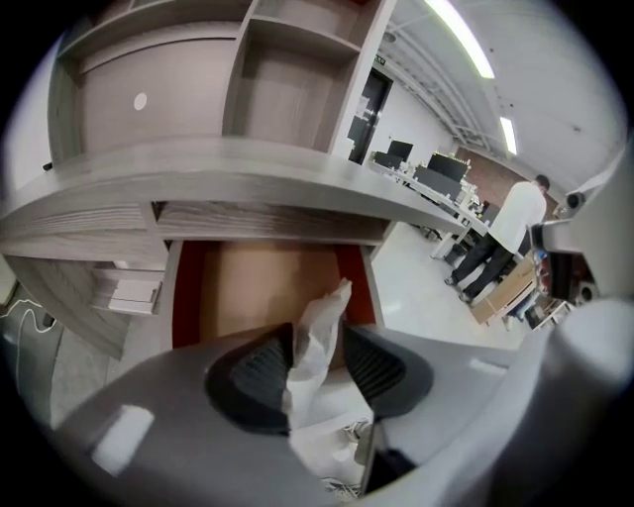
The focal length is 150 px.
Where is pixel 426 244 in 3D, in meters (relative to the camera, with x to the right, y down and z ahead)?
(1.687, -0.122, 2.075)

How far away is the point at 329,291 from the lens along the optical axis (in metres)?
0.186

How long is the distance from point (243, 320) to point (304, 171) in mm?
149

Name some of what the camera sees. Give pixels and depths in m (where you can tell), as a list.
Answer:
- person (515, 223)
- pulled-out drawer (265, 288): 0.160 m

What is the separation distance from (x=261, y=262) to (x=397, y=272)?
1.380 meters

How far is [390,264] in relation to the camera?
4.403 ft

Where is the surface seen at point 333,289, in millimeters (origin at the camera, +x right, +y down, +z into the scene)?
(17, 49, 189)

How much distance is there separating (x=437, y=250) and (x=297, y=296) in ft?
7.135

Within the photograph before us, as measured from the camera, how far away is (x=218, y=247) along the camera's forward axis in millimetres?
158

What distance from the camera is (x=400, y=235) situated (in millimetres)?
1997

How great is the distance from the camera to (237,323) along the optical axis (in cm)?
13.3

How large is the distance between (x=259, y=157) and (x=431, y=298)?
5.158 feet

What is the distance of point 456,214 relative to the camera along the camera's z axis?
1995 mm

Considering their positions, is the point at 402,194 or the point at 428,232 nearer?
the point at 402,194

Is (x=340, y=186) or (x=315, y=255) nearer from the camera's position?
(x=340, y=186)

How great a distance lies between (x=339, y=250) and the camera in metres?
0.206

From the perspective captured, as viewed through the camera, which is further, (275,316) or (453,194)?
(453,194)

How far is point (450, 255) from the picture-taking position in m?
1.801
